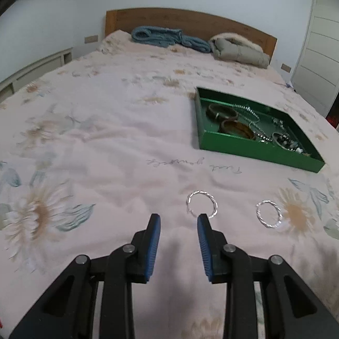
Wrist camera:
<question>Work out which of the green tray located at (256,154) and the spot at pixel (119,66) is closer to the camera.</question>
<answer>the green tray located at (256,154)</answer>
<question>How far is the spot at pixel (137,204) from me, looking through this camera?</question>
<answer>176 millimeters</answer>
<question>Is the gap between the camera and the spot at pixel (160,137) smaller than 100 millimeters? Answer yes or no.</question>
<answer>no</answer>
<question>Could you tell me how far apart the green tray located at (256,154) and the spot at pixel (119,66) really are?</question>
<answer>710 millimeters</answer>
